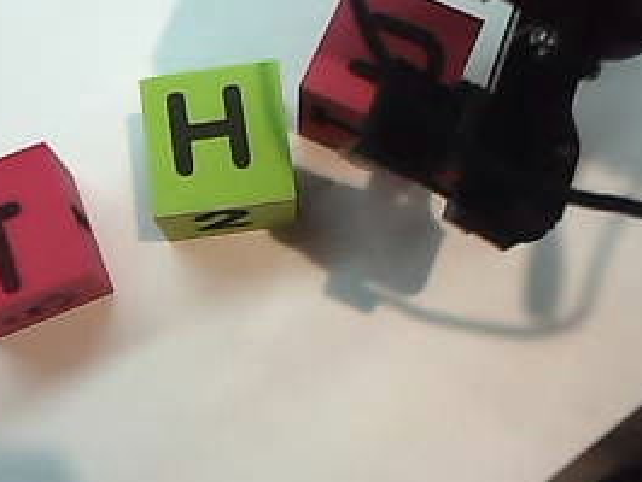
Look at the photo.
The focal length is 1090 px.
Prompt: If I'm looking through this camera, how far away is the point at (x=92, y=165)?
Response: approximately 428 mm

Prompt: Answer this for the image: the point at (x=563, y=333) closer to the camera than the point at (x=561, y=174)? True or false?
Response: false

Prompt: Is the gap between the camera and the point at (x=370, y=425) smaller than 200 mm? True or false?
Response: false

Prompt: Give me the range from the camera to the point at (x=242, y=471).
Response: approximately 410 mm

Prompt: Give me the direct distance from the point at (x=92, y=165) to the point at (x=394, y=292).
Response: approximately 128 mm

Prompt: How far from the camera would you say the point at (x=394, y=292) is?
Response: approximately 423 mm

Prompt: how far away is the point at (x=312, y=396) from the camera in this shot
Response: approximately 415 mm

